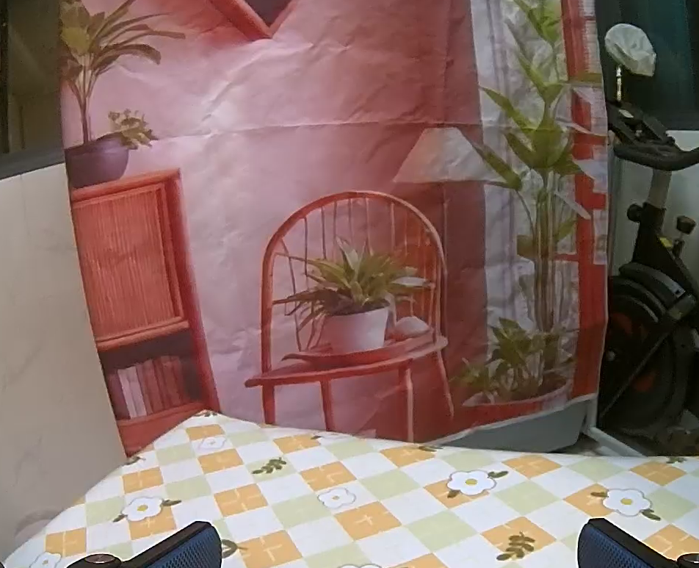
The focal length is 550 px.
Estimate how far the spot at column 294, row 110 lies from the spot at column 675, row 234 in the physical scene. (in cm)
Around 103.0 cm, point to point.
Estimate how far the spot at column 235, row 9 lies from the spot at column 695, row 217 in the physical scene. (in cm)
Around 138.6 cm, point to point.
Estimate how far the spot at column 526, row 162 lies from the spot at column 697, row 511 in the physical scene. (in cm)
Around 93.9 cm, point to point.
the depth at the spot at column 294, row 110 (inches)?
Depth: 40.7 in.
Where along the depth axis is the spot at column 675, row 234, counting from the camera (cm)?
It's roughly 130.1 cm from the lens.
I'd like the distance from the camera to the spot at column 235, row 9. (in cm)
95.9 cm or so.
